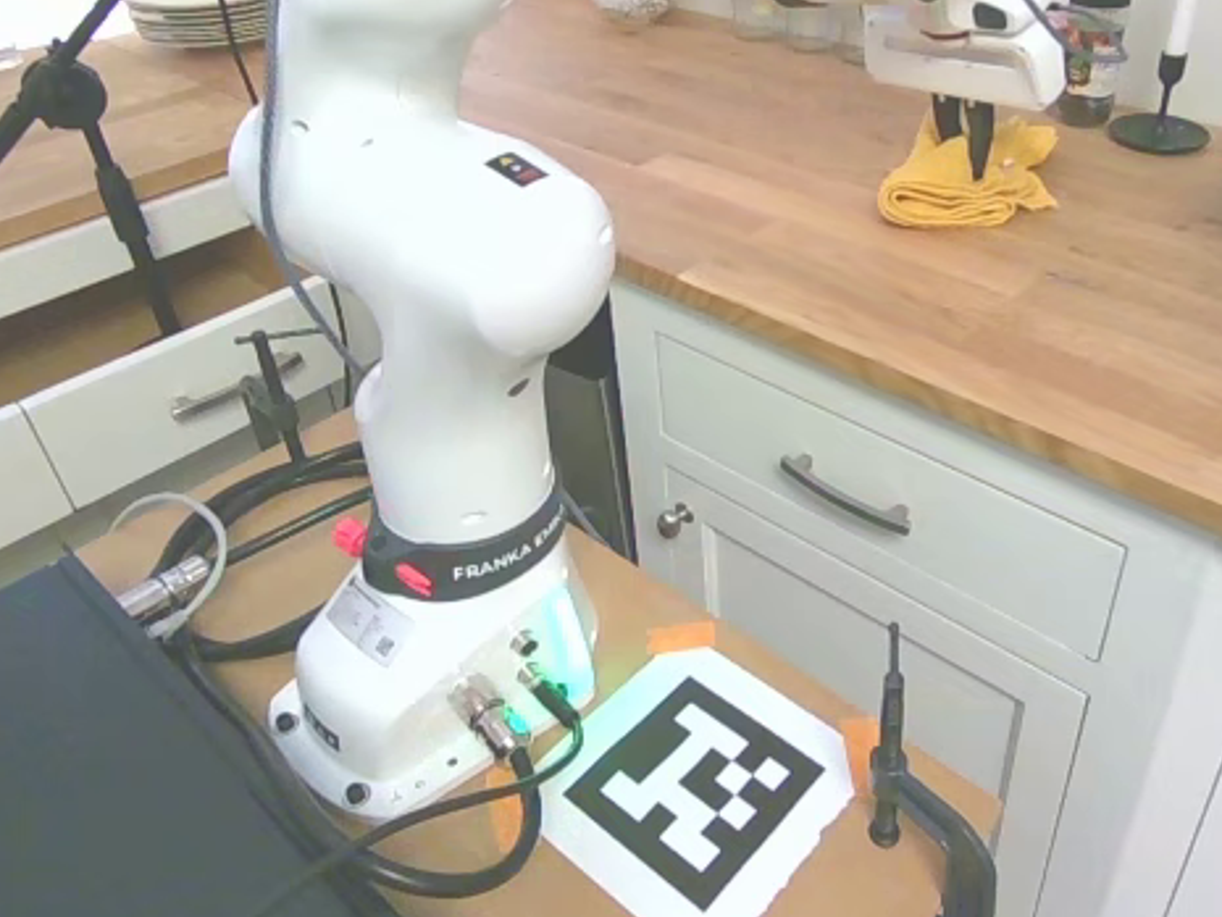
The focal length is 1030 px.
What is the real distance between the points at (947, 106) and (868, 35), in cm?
10.2
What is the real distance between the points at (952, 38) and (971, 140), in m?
0.12
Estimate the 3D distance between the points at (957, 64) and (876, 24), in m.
0.09
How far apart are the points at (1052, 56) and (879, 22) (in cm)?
17.2
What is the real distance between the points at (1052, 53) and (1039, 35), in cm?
2.2
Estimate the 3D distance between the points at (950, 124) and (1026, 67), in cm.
12.5
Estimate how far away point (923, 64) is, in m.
0.97
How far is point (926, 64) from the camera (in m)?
0.97
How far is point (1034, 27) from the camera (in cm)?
88.1
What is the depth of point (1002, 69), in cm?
91.1
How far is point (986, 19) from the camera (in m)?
0.87
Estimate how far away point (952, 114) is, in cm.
99.0
